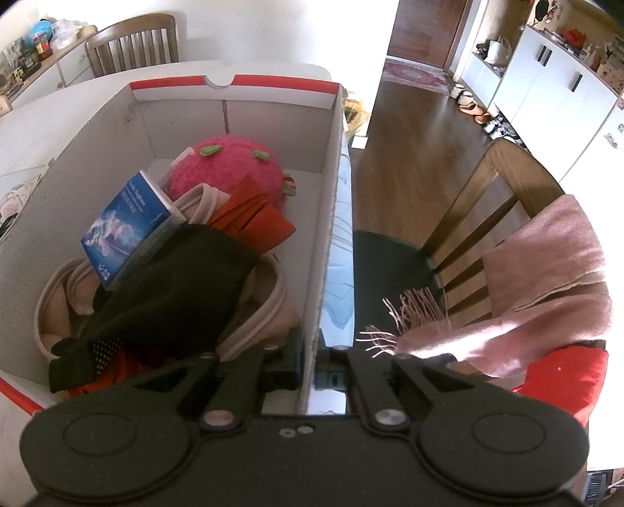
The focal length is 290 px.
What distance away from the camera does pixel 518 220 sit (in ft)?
4.076

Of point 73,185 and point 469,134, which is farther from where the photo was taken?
point 469,134

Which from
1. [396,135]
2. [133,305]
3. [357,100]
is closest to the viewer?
[133,305]

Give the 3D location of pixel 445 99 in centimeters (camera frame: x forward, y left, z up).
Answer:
(189.8, -117.9, 144.9)

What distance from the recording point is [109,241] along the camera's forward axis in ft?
0.536

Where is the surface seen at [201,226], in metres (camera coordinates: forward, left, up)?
(0.179, 0.064, 0.031)

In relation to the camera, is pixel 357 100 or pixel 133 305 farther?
pixel 357 100

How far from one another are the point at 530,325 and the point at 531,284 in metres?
0.065

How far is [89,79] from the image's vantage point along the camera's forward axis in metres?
0.813

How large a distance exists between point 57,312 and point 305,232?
22.6 cm

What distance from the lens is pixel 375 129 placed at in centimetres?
156.0

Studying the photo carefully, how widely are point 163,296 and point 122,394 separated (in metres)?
0.100

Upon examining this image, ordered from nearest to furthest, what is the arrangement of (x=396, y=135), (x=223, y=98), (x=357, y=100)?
(x=223, y=98)
(x=357, y=100)
(x=396, y=135)

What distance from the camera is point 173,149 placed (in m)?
0.300

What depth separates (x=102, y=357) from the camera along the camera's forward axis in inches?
5.25

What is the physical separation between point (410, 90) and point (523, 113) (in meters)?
0.914

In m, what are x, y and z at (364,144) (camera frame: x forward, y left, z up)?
(1.463, -0.334, 0.708)

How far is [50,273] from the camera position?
0.163 metres

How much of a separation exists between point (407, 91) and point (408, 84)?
11.6 centimetres

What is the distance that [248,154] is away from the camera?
0.727 feet

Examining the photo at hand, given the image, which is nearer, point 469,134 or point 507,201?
point 507,201

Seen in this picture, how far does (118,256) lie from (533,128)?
2198mm

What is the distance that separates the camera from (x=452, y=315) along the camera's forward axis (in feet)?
2.059
